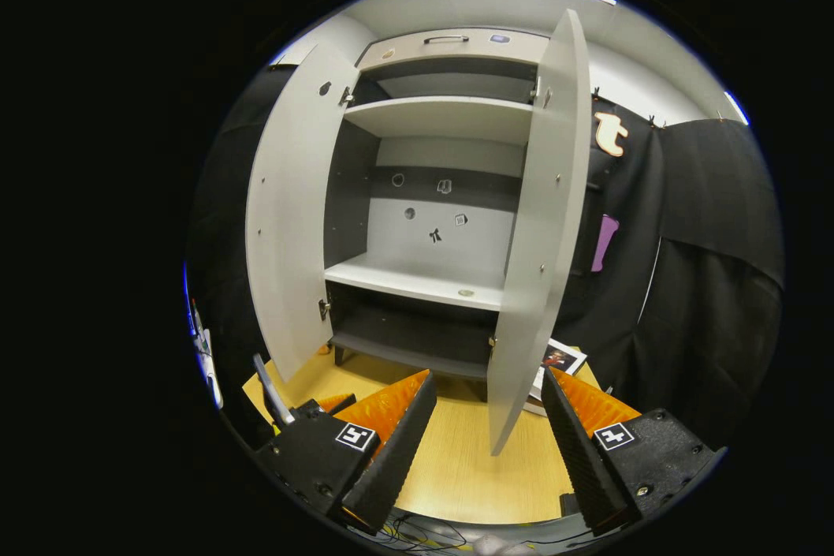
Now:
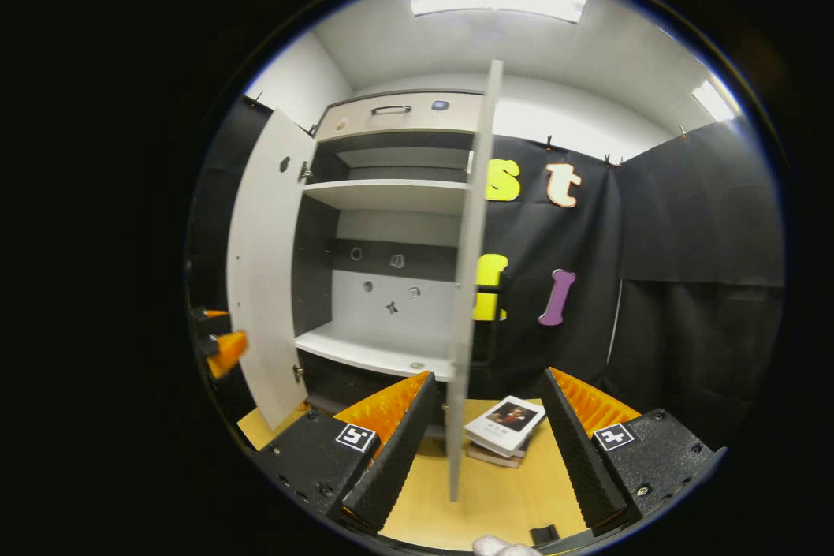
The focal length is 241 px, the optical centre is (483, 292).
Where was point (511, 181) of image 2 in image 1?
hidden
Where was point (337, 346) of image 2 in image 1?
[375, 275]
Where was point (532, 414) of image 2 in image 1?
[572, 359]
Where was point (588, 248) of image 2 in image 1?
[632, 200]
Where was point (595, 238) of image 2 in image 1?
[639, 192]
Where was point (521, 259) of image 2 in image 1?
hidden
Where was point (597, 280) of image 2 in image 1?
[639, 233]
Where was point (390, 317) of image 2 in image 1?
[433, 245]
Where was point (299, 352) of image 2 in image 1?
[328, 285]
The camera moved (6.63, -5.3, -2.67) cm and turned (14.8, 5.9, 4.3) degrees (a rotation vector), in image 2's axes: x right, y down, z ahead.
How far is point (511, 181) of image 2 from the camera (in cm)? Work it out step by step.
Same point in image 1: hidden, so can't triangulate
Depth ≈ 102.2 cm
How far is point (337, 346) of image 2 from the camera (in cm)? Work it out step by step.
Same point in image 1: (375, 275)
Lens distortion: too large to triangulate
Depth ≈ 49.1 cm
